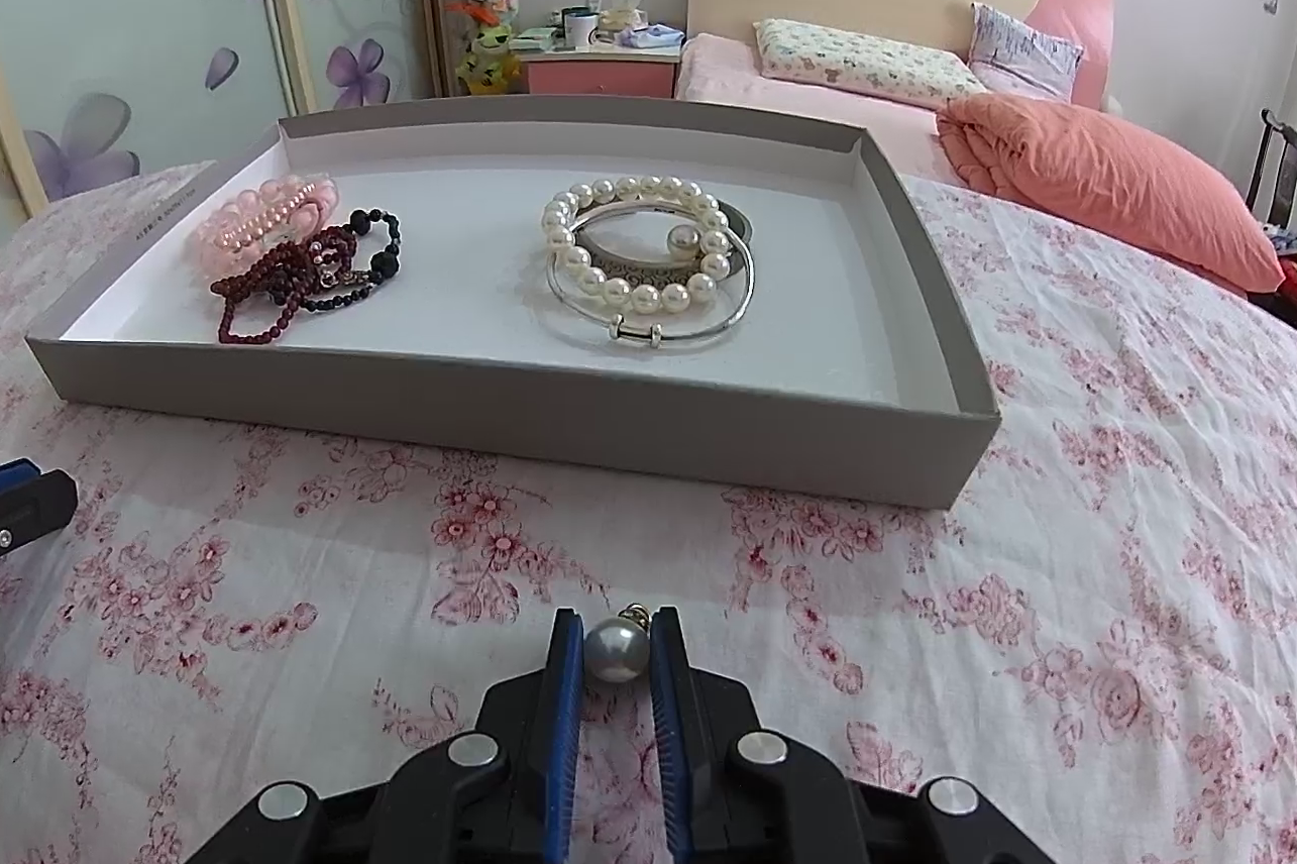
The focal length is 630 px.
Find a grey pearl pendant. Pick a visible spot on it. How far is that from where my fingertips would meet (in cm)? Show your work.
Where the fingertips would meet: pixel (621, 646), depth ≈ 12.9 cm
Grey pearl pendant: pixel (616, 650), depth ≈ 11.7 cm
Forward = object depth − fingertip depth = 11.7 − 12.9 = -1.2 cm
Right of the fingertips ≈ -0.1 cm
Down from the fingertips ≈ -0.3 cm
Total distance = √(forward² + right² + down²) = √((-1.2)² + (-0.1)² + (-0.3)²) = 1.2 cm
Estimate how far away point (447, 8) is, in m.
1.56
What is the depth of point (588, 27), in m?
1.53
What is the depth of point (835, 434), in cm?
13.2
